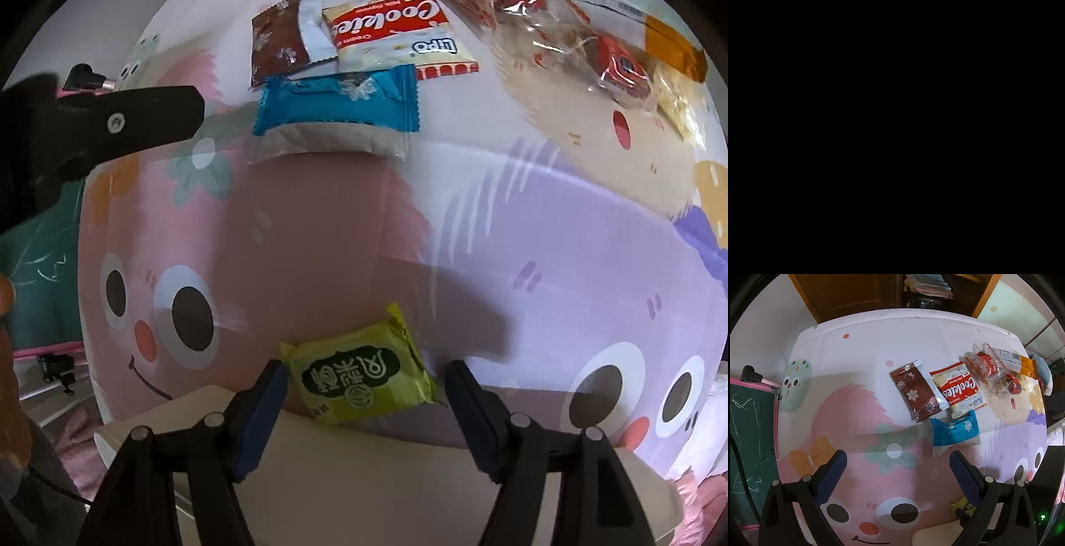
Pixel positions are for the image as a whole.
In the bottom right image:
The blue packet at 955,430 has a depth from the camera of 14.9 centimetres.
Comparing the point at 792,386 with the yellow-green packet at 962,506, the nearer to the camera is the yellow-green packet at 962,506.
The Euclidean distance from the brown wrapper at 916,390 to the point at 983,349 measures 18.5 centimetres.
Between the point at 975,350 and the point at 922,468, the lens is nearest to the point at 922,468.
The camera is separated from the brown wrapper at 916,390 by 16.9 centimetres.
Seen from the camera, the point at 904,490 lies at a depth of 15.9 centimetres.
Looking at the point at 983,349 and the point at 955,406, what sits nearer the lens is the point at 955,406.
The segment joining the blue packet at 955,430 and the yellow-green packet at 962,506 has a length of 11.9 centimetres.
